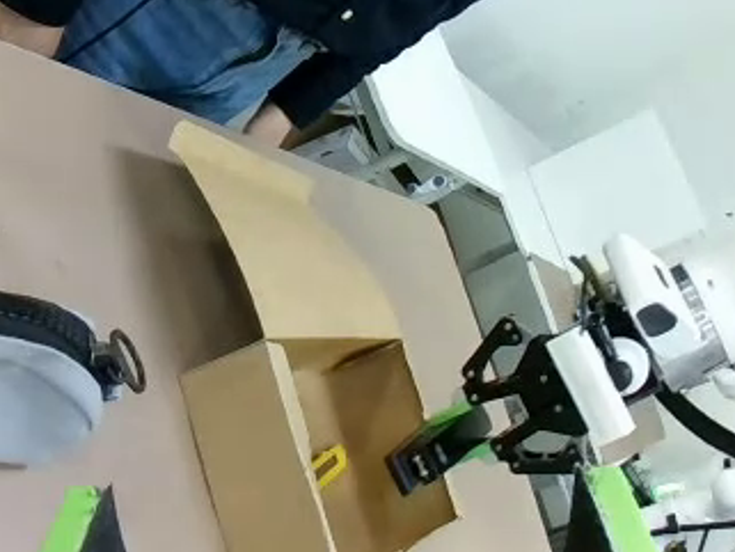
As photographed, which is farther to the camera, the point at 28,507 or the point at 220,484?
the point at 220,484

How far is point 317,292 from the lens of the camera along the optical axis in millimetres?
681

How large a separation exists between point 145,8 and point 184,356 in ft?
1.08

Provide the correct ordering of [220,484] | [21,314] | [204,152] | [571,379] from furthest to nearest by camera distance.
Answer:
1. [204,152]
2. [220,484]
3. [571,379]
4. [21,314]

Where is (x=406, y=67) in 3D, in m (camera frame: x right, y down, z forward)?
(0.075, -0.380, 1.486)

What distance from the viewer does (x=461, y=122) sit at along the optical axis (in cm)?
165.7

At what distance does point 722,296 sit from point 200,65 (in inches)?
20.96

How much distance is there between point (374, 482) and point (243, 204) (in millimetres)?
302

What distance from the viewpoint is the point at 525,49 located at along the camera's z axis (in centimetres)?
294.6

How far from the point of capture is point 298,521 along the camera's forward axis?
1.843 feet

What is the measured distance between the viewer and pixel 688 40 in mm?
3179

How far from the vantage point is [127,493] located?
52.4 centimetres

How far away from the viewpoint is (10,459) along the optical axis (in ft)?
1.41

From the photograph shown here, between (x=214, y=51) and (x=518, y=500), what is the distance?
73.2 centimetres

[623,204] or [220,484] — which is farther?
[623,204]

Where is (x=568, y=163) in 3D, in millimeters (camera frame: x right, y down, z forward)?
(612, -333, 2445)

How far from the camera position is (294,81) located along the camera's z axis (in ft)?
3.04

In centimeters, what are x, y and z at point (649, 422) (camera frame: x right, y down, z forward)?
(91.9, 47.7, 257.2)

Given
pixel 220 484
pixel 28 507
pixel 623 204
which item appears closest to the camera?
pixel 28 507

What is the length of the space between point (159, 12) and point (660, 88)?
322.8 cm

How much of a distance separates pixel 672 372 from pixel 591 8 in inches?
98.73

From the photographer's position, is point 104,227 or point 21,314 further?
point 104,227

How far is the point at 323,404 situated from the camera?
789 mm
